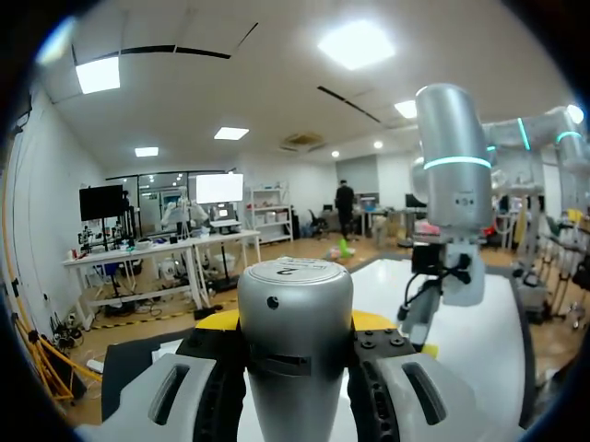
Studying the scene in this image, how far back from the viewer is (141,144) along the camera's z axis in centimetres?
284.6

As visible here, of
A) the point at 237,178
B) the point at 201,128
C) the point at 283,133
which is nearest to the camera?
the point at 237,178

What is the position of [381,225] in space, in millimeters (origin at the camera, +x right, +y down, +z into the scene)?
(1613, -53, 3633)

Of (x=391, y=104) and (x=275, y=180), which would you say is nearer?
(x=391, y=104)

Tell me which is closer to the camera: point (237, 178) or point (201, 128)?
point (237, 178)

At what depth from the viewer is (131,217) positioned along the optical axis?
296.2 cm

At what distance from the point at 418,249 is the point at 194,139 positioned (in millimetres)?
4461

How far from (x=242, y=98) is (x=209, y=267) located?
2678mm

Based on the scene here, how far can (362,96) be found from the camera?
2351mm

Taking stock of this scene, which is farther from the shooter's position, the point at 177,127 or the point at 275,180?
the point at 275,180

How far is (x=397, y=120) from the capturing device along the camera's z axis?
3.035 meters

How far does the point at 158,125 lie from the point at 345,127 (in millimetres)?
3647

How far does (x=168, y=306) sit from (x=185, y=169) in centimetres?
449.4

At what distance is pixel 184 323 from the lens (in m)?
1.488

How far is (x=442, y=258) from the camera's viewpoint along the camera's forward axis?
18.0 centimetres

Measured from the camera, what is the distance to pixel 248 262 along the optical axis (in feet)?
11.620

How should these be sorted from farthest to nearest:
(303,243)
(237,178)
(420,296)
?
(303,243) → (237,178) → (420,296)

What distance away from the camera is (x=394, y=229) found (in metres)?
3.659

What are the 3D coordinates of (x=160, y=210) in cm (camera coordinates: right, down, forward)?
(-400.0, -50.4, 460.1)

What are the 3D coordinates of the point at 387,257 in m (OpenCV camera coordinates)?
(0.414, 0.139, 0.847)

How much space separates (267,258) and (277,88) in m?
3.034

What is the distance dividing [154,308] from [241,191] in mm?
1856

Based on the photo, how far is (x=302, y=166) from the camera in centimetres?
589.6
